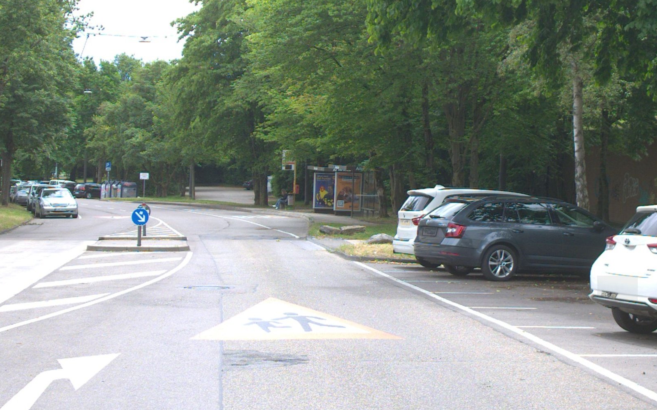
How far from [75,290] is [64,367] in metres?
8.76

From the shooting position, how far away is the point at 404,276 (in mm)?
24610

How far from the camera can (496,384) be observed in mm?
11244

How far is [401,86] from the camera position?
48.9 meters

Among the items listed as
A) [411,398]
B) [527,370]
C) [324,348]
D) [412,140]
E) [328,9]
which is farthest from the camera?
[412,140]

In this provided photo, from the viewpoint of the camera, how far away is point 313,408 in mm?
9880

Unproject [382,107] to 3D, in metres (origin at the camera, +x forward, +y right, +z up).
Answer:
(50.04, 1.90, 3.43)

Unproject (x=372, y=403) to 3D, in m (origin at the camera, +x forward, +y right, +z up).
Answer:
(10.12, 0.32, -1.42)

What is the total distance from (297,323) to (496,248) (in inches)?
347

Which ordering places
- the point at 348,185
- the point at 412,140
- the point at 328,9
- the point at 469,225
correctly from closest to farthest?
the point at 469,225 < the point at 328,9 < the point at 412,140 < the point at 348,185

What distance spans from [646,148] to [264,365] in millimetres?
36935

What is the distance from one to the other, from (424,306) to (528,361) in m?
5.68

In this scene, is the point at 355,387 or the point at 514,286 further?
the point at 514,286

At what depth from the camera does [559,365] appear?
1246cm

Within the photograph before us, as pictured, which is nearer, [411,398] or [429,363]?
[411,398]

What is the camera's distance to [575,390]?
35.9ft

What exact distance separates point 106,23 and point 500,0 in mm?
56947

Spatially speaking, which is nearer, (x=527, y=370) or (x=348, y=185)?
(x=527, y=370)

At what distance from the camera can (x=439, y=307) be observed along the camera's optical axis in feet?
59.8

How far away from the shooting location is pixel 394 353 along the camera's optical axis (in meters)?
13.2

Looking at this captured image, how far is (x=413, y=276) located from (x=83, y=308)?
28.9ft

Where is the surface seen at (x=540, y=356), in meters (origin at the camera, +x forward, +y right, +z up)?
(13.05, 1.96, -1.40)

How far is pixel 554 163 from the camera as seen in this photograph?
60.8 m
